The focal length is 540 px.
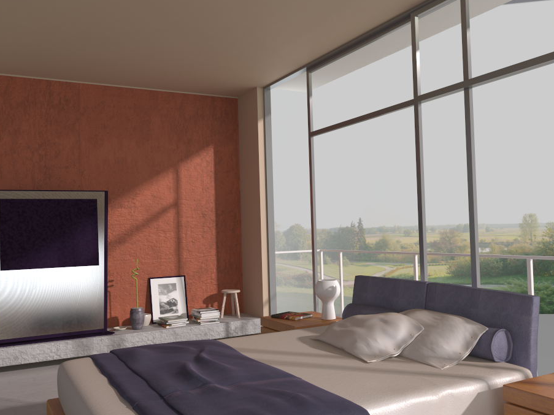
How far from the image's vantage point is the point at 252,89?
6.94 metres

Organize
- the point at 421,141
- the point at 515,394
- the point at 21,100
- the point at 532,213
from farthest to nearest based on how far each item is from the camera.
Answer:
the point at 532,213
the point at 21,100
the point at 421,141
the point at 515,394

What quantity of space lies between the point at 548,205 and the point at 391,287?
2041cm

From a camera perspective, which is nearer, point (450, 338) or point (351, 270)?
point (450, 338)

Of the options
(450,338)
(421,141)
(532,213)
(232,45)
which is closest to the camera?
(450,338)

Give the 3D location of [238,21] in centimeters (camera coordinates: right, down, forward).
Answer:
(-33, -160, 468)

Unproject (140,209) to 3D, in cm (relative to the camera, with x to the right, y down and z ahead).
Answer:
(-167, 2, 663)

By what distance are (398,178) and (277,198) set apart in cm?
530

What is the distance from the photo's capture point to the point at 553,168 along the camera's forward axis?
21.9m

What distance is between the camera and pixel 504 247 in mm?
22130

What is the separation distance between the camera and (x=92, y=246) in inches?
234

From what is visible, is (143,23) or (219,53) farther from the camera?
(219,53)

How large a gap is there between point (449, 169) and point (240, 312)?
17.5m

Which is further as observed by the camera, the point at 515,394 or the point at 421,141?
the point at 421,141

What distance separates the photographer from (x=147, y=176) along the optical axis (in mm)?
6698

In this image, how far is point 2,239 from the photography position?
552 centimetres

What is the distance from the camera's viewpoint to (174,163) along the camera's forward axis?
270 inches

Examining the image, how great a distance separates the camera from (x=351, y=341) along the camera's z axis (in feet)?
11.2

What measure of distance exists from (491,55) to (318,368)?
22.4 m

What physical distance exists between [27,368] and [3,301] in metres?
0.76

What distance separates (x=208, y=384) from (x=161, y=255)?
4.26 metres

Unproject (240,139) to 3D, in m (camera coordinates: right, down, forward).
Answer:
(-0.49, -0.91, 7.28)

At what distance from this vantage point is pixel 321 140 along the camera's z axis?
934 inches
